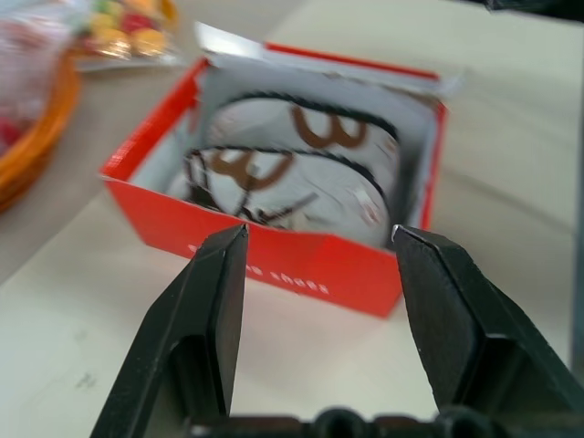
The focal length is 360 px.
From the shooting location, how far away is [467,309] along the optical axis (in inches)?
2.49

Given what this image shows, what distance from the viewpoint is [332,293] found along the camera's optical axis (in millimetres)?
207

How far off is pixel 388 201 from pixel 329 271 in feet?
0.222

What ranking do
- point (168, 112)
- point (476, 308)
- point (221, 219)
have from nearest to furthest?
point (476, 308), point (221, 219), point (168, 112)

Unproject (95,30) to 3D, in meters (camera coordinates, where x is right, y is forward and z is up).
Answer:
(-0.186, 0.344, 0.182)

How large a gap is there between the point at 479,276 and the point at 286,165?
0.506 ft

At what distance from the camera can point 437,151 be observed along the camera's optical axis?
0.723 ft

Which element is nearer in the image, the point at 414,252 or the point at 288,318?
the point at 414,252

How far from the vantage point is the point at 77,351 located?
21.1cm

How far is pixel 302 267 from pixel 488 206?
0.504 ft

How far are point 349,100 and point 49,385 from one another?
0.835 ft

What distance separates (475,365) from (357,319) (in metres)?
0.150

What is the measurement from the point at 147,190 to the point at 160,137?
0.061 meters

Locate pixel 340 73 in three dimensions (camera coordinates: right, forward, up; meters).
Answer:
(0.035, 0.240, 0.098)

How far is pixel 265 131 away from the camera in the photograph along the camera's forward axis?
0.235 m

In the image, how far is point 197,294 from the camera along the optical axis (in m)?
0.067

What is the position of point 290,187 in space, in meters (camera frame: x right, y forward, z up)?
(0.001, 0.205, 0.018)

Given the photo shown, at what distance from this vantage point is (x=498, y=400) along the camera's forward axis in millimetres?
63

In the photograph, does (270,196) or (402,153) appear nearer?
(270,196)

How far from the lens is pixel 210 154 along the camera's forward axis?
0.221 meters

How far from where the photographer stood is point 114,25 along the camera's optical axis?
35.4 cm

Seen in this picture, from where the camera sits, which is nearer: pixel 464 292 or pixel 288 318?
pixel 464 292

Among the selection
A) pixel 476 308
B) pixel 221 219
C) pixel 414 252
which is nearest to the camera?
pixel 476 308
